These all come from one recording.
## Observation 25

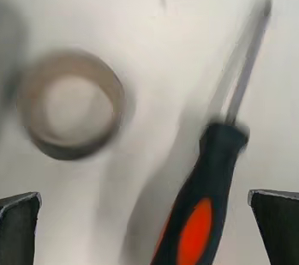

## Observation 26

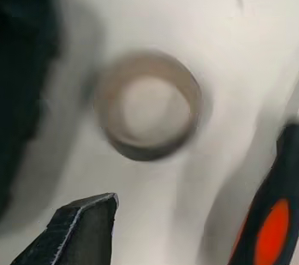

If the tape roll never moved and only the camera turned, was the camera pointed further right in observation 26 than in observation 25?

no

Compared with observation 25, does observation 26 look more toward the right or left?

left

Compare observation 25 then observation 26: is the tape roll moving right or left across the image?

right

